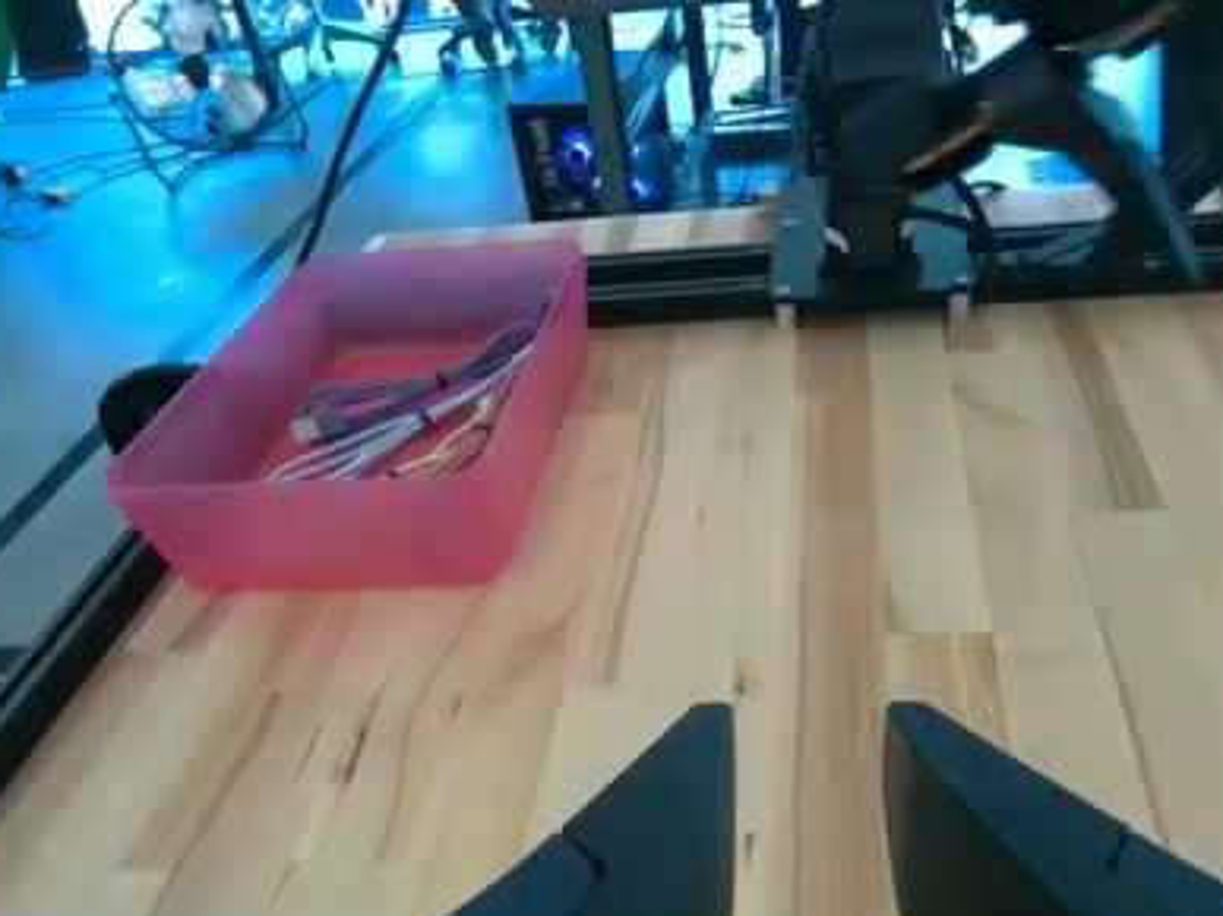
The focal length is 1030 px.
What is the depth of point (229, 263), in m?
3.198
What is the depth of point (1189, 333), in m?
0.589
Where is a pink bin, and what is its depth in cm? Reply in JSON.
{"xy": [380, 314], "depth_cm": 67.4}
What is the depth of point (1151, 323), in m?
0.600
